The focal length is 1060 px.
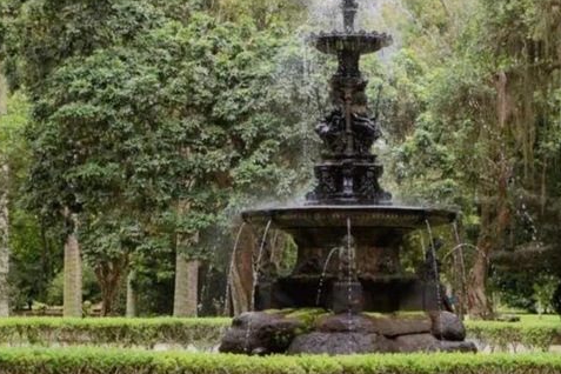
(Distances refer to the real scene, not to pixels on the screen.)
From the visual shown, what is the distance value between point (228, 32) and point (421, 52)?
14812mm

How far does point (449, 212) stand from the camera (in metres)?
13.7

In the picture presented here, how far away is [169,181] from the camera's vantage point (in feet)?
80.3

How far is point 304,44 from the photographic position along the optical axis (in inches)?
1002

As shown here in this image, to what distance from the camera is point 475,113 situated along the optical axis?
988 inches

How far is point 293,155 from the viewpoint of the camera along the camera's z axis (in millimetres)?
24608

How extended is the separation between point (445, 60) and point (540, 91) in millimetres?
9290

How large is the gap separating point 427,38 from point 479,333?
2212cm

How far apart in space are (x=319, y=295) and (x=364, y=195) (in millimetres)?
1490

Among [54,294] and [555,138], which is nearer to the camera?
[555,138]

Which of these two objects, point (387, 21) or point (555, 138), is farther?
point (387, 21)

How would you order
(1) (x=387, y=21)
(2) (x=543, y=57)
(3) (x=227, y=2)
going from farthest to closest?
(1) (x=387, y=21) → (3) (x=227, y=2) → (2) (x=543, y=57)

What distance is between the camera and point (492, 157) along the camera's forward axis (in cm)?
2841

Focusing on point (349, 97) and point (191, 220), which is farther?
point (191, 220)

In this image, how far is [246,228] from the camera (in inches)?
981

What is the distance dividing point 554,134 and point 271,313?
18357mm

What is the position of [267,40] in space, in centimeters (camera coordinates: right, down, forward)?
(-31, -349, 2516)

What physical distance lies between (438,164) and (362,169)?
1379 centimetres

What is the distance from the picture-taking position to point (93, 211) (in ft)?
82.7

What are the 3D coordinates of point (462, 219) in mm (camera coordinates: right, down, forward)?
(5310, 941, 30827)

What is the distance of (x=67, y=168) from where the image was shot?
2495 cm

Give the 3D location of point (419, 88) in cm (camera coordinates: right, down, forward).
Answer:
(374, -265, 2848)

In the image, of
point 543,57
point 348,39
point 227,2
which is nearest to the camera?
point 348,39
